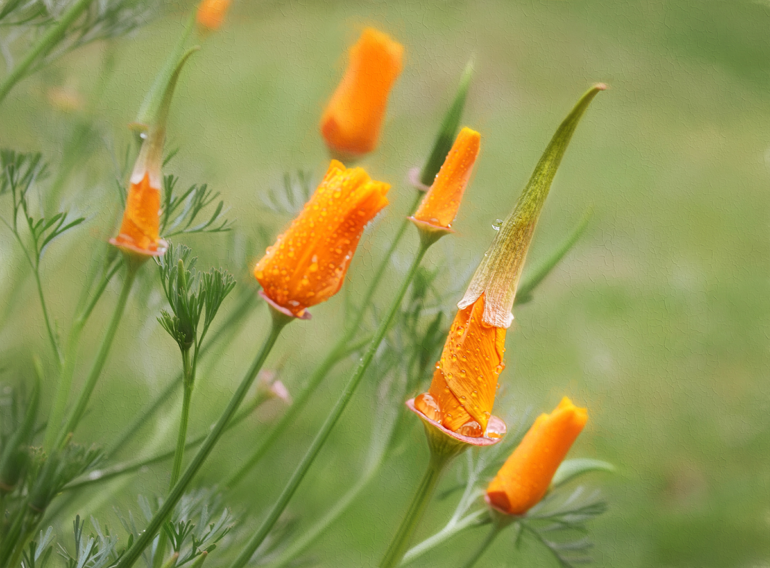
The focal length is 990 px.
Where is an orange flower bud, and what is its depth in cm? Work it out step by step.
Pixel: (320, 240)
Edges: (274, 306), (366, 174)
Apparent size = sqrt((366 - 274)**2 + (306 - 174)**2) = 161 px
True size ~ 2.2 cm
Depth = focal length * true size / apparent size = 990 * 2.2 / 161 = 13.5 cm
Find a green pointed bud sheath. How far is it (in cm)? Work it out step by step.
Pixel: (520, 228)
Edges: (482, 321), (593, 85)
Apparent size = sqrt((593 - 482)**2 + (321 - 85)**2) = 261 px
True size ~ 3.6 cm
Depth = focal length * true size / apparent size = 990 * 3.6 / 261 = 13.7 cm
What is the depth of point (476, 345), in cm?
13.7
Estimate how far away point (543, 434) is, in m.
0.16
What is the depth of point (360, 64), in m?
0.19
